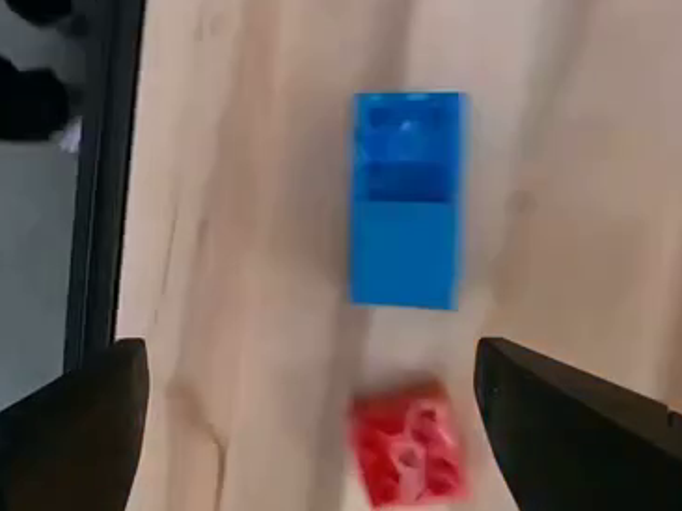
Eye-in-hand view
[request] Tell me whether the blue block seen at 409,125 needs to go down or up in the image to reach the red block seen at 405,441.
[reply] Down
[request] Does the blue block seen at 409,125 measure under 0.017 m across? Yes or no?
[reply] No
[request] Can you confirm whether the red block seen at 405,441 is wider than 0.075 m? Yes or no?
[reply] No
